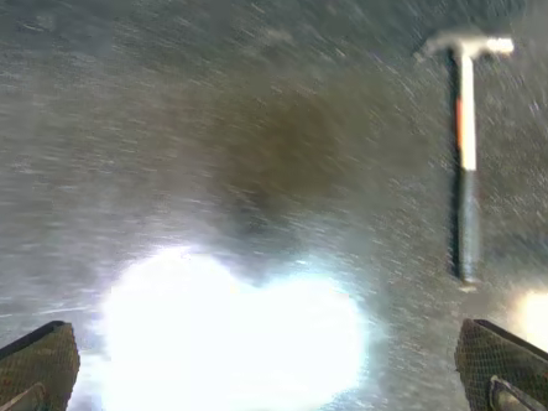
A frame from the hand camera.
I need to know: is the spot at (171, 161) over 5 inches from the camera? Return a boolean. True
Could you work out the distance between the spot at (83, 140) and the spot at (296, 186)? [inches] Leave out the unit. 6.1
Let me check the distance from the spot at (407, 294) to the spot at (11, 289). [inches] Leave out the unit. 11.1
Tell me the distance from the viewpoint to the spot at (113, 316). [inches] Leave out the unit. 11.2
